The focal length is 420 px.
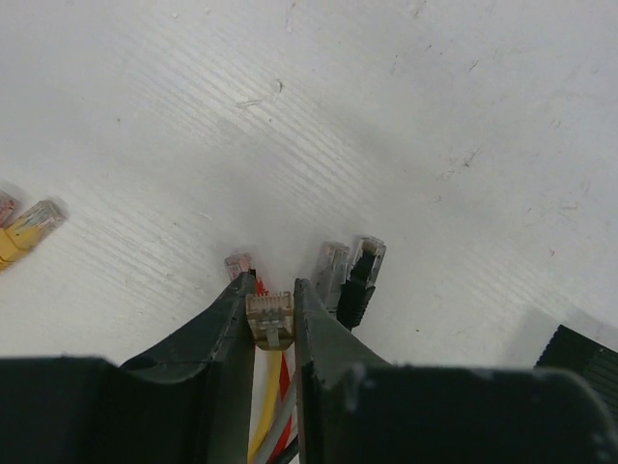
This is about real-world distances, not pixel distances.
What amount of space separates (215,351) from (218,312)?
2.5cm

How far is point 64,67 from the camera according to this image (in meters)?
0.177

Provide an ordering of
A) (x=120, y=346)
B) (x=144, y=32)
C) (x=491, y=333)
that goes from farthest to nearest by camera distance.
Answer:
(x=491, y=333) > (x=120, y=346) > (x=144, y=32)

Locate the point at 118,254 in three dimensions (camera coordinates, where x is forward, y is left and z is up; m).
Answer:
(0.193, 0.090, -0.011)

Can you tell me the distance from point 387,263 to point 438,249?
27 millimetres

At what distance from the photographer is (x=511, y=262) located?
217 millimetres

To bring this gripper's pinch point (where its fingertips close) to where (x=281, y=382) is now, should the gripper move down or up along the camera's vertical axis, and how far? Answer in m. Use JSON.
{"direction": "down", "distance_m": 0.057}

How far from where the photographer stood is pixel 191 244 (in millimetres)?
196

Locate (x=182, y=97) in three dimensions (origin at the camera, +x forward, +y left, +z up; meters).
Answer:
(0.184, 0.057, 0.060)

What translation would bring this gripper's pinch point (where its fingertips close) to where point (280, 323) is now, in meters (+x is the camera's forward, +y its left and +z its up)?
(-0.029, -0.004, -0.008)

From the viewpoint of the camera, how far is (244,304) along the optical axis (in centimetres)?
11.4

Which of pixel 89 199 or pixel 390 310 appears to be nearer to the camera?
pixel 89 199

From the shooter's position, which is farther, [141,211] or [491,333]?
[491,333]

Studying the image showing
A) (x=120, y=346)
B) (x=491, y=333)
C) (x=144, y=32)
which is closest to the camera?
(x=144, y=32)

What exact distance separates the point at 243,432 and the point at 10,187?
0.531 feet

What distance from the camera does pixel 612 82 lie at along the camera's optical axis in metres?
0.206

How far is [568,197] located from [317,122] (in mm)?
132

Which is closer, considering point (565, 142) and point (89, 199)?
point (89, 199)

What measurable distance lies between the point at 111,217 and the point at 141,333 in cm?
5.8

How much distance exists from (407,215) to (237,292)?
0.111 meters

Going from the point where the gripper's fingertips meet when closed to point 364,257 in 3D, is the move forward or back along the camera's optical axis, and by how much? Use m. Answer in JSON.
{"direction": "forward", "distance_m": 0.052}

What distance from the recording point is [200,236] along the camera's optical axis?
19.6 cm

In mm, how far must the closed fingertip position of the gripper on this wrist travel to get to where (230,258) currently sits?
56

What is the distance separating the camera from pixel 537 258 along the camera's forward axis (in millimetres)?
218

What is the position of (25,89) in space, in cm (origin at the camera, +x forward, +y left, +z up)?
(17.6, 12.4, 6.2)

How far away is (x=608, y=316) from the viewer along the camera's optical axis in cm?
22.9

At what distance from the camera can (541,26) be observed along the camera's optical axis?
7.77 inches
